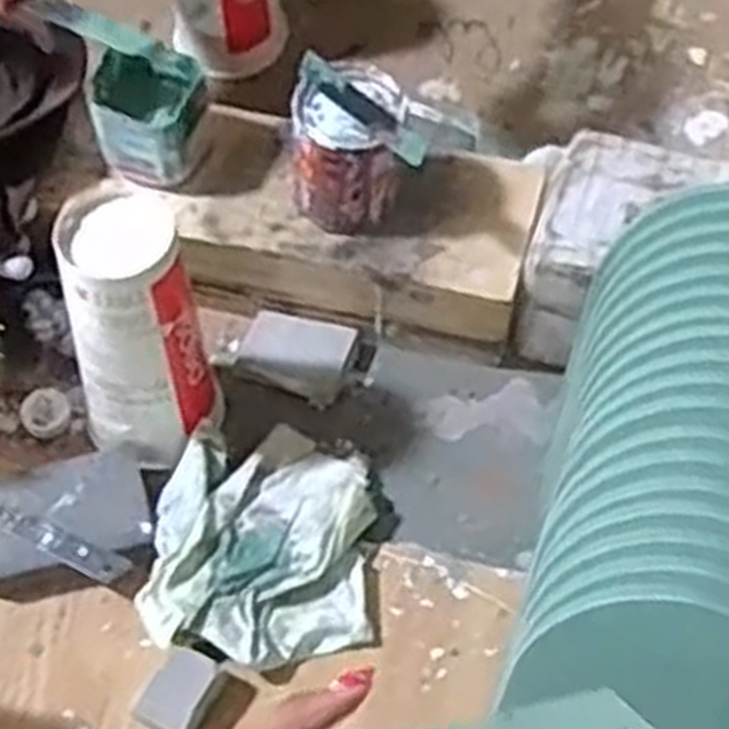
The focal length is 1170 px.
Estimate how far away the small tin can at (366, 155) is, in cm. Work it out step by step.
Endpoints: (354, 64), (354, 235)
True span: about 9.9 cm
Span in pixels = 235 - 64 = 171 px
Depth = focal length * true span / span in pixels = 1170 * 9.9 / 171 = 67.7 cm
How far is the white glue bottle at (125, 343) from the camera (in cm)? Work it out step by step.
Endpoints: (108, 185), (165, 469)
True span: about 16.1 cm
Span in pixels = sqrt((165 - 108)^2 + (469 - 185)^2) = 290 px
Depth = focal length * true span / span in pixels = 1170 * 16.1 / 290 = 65.0 cm
